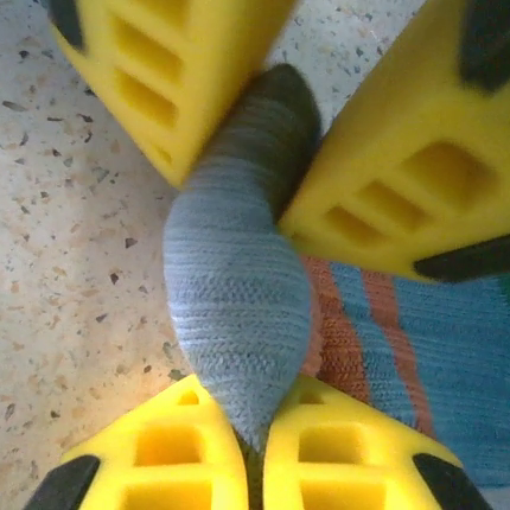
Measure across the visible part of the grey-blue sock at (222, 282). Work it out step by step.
Real size ≈ 2.5 cm
Endpoints: (165, 280), (309, 287)
Apparent size = √((309 - 165)² + (287 - 280)²) = 144 px
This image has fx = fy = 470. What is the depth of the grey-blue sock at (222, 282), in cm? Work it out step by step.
Depth = focal length × real size / apparent size = 470 × 2.5 / 144 = 8.2 cm
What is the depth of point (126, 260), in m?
0.102
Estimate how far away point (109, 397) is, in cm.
9.6
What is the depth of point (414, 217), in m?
0.060
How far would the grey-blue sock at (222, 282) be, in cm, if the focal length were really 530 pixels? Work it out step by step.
Depth = focal length × real size / apparent size = 530 × 2.5 / 144 = 9.2 cm
